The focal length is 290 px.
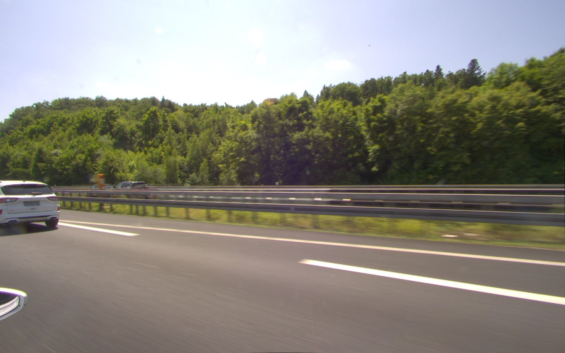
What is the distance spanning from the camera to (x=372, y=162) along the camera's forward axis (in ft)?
138

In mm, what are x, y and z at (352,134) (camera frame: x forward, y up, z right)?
(43078, 6791, 10321)

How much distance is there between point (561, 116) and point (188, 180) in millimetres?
65904

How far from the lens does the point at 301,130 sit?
38.9 meters

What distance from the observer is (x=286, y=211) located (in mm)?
10624

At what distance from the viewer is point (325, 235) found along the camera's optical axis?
8.68 metres

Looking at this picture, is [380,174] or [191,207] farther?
[380,174]

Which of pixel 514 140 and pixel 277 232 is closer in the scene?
pixel 277 232

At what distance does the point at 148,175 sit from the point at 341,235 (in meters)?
62.8

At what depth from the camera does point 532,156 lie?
3107 cm

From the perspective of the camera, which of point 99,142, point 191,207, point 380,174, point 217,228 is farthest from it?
point 99,142

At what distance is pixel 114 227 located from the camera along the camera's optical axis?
410 inches

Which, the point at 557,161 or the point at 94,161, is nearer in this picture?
the point at 557,161

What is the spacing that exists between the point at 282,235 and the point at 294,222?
8.85ft

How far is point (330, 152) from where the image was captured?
133ft

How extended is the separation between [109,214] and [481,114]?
3452 cm

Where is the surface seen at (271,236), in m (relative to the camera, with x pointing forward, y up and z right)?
(8.57, -1.56, -0.34)

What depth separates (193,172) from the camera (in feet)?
242

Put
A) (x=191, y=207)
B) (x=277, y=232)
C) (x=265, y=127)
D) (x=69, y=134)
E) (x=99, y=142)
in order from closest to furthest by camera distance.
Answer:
(x=277, y=232) → (x=191, y=207) → (x=265, y=127) → (x=99, y=142) → (x=69, y=134)

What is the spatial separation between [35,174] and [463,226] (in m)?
90.6

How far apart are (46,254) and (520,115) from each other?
39.9m

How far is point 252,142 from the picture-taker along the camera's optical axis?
43337 millimetres

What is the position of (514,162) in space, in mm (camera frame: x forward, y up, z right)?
(29114, 1843, 23364)
